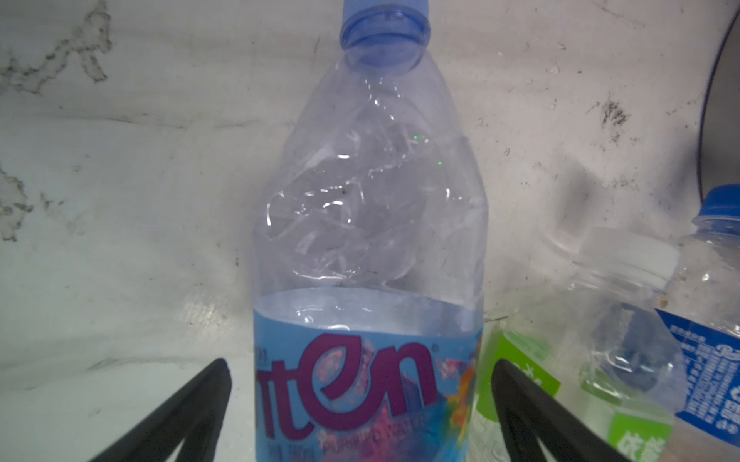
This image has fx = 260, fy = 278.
**In the left-right direction, how far is the green-label bottle located at (527, 356) from the fingers? Use inches.**
Just about 3.1 in right.

**how far do the fingers have to go forward to get to the green-label bottle located at (527, 356)
Use inches.**
0.8 in forward.

